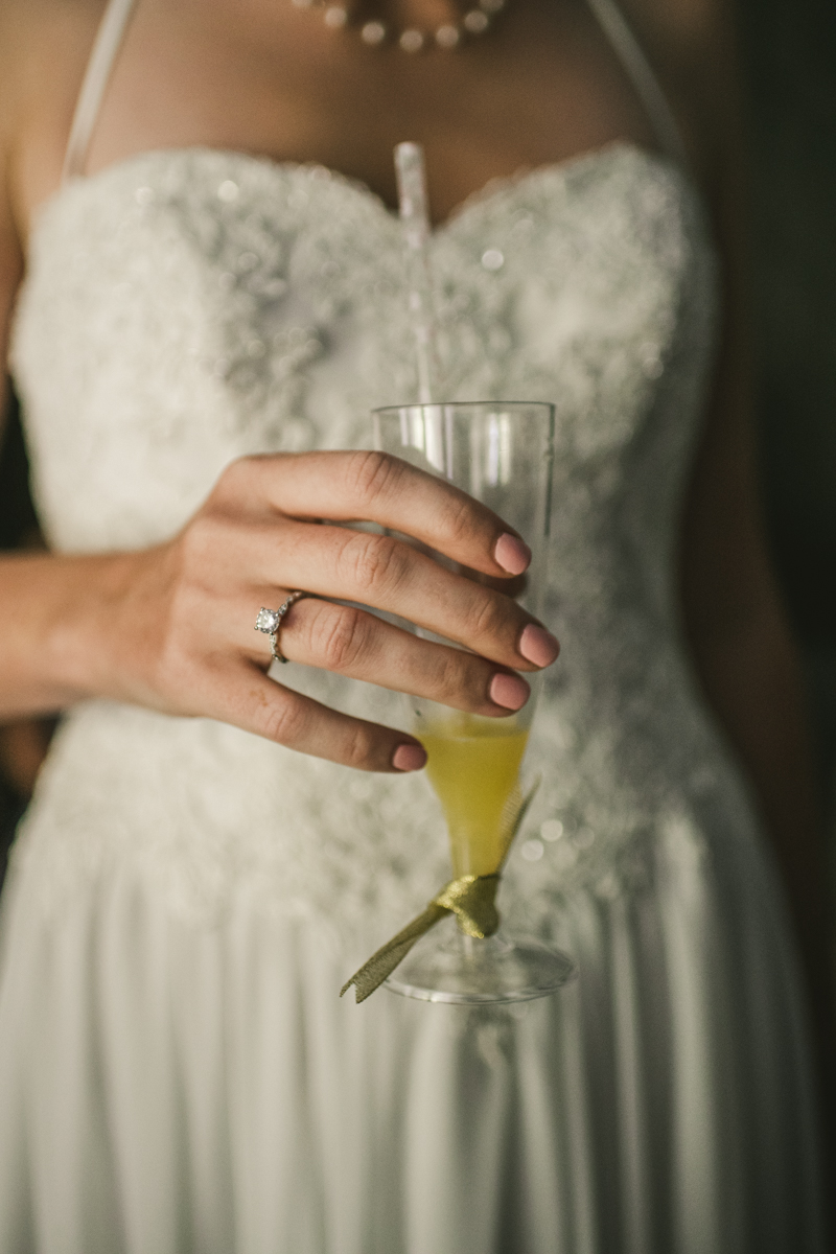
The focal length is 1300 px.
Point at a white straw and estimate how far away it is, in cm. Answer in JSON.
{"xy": [418, 259], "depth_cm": 42.1}
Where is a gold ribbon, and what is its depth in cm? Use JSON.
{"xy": [447, 901], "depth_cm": 38.2}
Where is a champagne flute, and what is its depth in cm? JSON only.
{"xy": [483, 742], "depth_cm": 38.2}
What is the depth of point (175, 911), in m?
0.501
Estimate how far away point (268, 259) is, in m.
0.498
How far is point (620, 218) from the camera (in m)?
0.542
